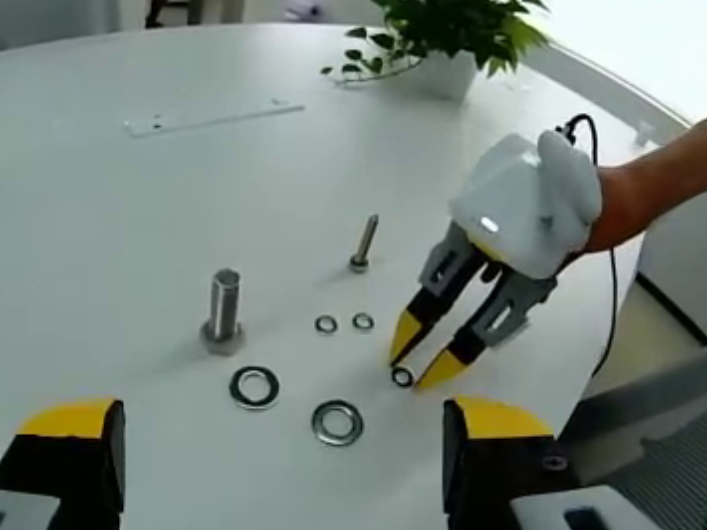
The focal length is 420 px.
Query: Which object has the greater depth, the spot at pixel column 349, row 301 or the spot at pixel column 447, row 108? Reply in plain English.
Result: When the spot at pixel column 349, row 301 and the spot at pixel column 447, row 108 are compared by camera distance, the farther is the spot at pixel column 447, row 108.
Query: The spot at pixel column 427, row 218 and the spot at pixel column 34, row 409: which is further from the camera? Reply in plain English.
Result: From the camera's viewpoint, the farther of the spot at pixel column 427, row 218 and the spot at pixel column 34, row 409 is the spot at pixel column 427, row 218.
Query: Is the distance from the camera to the spot at pixel column 84, row 8 smaller than the distance from the camera to the spot at pixel column 546, row 70?
Result: Yes
Query: How far off is the spot at pixel column 206, row 517 from whoever took this picture? Reply in plain English.
Result: Seen from the camera, the spot at pixel column 206, row 517 lies at a depth of 208 millimetres.
Query: What's the straight distance from the spot at pixel column 447, row 108 over to the spot at pixel column 34, row 409? Reply in plain English.
Result: The spot at pixel column 447, row 108 and the spot at pixel column 34, row 409 sit about 909 millimetres from each other.
Query: Report the point-to-point distance between the spot at pixel column 206, row 517 and the spot at pixel column 546, row 70. Reply in plain English.
Result: The segment joining the spot at pixel column 206, row 517 and the spot at pixel column 546, row 70 has a length of 2866 millimetres.
